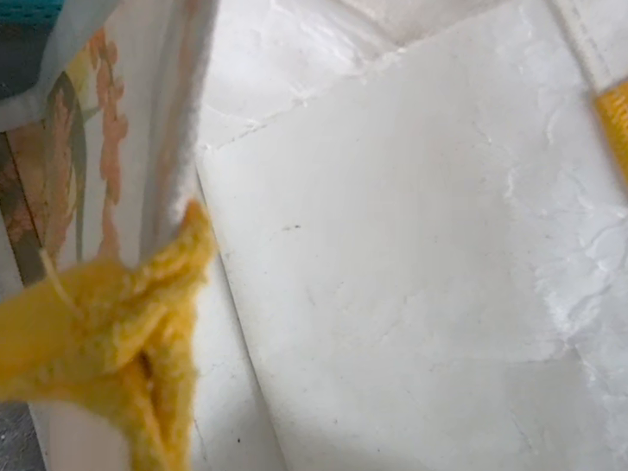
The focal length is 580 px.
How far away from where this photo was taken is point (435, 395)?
0.278 meters

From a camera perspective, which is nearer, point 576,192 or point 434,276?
point 576,192

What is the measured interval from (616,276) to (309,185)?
0.107 meters

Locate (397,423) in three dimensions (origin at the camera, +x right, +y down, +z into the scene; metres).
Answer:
(0.034, 0.079, 0.291)

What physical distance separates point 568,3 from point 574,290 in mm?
93

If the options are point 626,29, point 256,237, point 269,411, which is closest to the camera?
point 626,29

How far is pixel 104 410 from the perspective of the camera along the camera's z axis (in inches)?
2.86

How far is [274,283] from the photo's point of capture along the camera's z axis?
11.47 inches

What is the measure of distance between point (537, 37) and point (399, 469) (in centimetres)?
19.1

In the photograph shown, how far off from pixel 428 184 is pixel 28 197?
0.566 ft

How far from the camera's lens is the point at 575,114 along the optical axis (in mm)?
194

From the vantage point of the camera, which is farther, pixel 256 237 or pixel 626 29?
pixel 256 237

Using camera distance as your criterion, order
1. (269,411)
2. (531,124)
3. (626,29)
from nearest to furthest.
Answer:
(626,29) → (531,124) → (269,411)

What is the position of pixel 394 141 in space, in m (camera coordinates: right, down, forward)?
(0.026, -0.033, 0.226)

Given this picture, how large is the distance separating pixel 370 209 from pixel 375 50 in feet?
0.239

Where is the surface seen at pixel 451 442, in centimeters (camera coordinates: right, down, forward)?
(5.4, 8.2, 28.1)

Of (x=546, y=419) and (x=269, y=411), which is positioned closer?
(x=546, y=419)

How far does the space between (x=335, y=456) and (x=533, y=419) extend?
95 mm

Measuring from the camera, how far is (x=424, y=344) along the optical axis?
0.894 feet

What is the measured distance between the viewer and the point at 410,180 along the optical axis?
23.4 cm

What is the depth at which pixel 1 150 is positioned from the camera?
24.2 centimetres

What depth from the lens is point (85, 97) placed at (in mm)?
136

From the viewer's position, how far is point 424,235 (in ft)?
0.810
